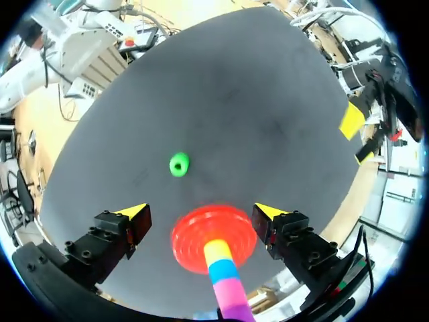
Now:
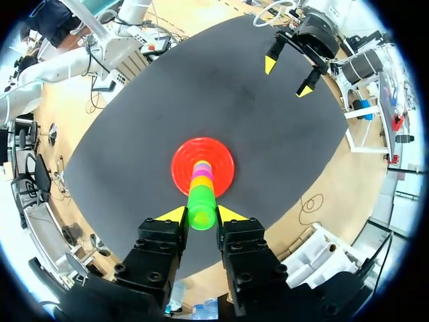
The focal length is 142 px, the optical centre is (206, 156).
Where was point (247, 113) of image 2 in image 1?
[281, 171]
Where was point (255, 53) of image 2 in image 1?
[289, 67]
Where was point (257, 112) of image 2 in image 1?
[294, 167]
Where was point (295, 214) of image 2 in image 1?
hidden
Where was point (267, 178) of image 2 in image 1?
hidden
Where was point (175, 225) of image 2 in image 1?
on the gripper
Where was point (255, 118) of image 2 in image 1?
[290, 176]
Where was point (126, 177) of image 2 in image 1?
hidden
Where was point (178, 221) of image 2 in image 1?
on the gripper
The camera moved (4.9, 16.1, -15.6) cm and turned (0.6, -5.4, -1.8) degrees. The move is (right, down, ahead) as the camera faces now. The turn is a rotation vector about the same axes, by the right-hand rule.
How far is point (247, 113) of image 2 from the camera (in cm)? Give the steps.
Same point in image 1: (281, 171)
Lens distortion: too large to triangulate
Depth by eye ≈ 38.8 cm
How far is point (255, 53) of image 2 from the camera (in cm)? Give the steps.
Same point in image 1: (289, 67)
Lens distortion: too large to triangulate
Depth by eye ≈ 37.3 cm
